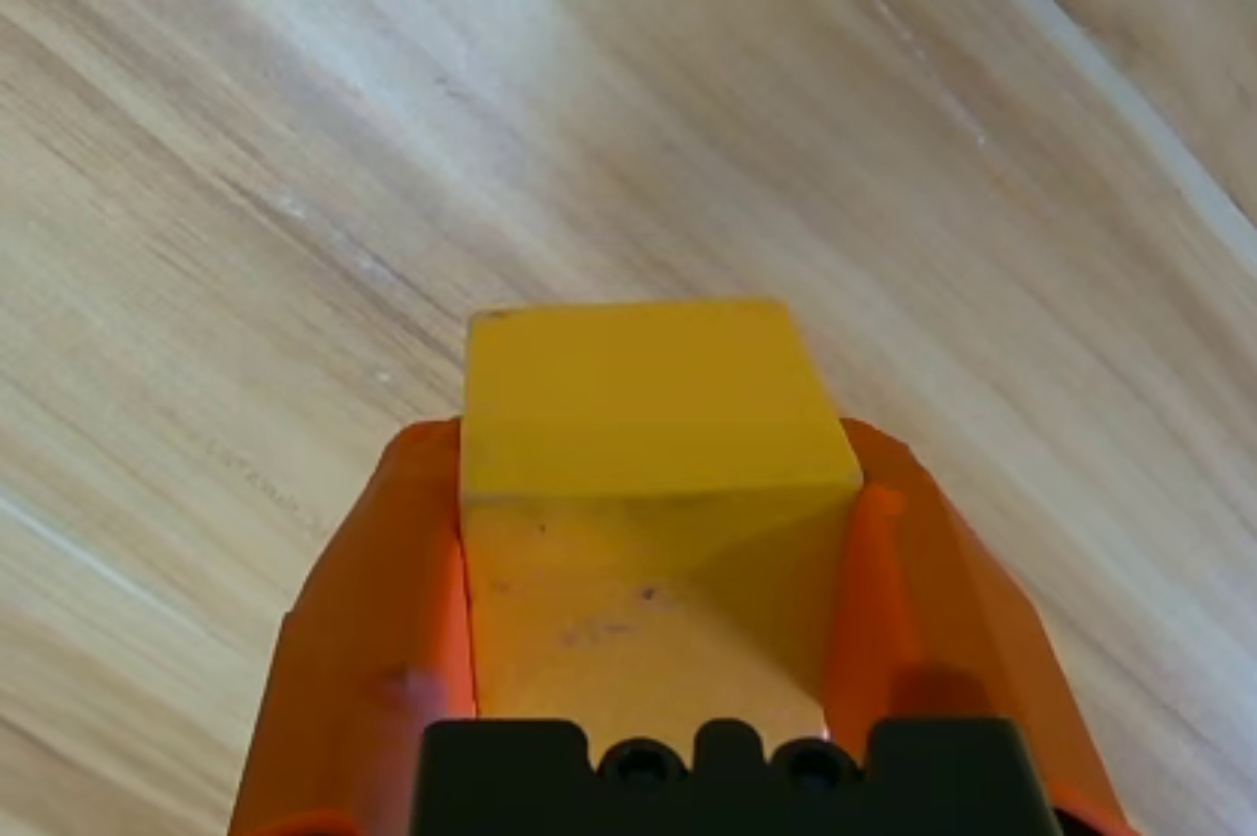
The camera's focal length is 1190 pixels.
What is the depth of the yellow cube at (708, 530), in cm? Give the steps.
Real size ≈ 4.1 cm
Endpoints: (461, 530), (843, 530)
Size in the image = 843 − 461 = 382 px
Distance = focal length × real size ÷ size in the image = 1190 × 4.1 ÷ 382 = 12.8 cm
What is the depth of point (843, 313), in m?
0.225
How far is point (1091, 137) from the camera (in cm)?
20.6
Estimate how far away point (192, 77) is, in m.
0.207
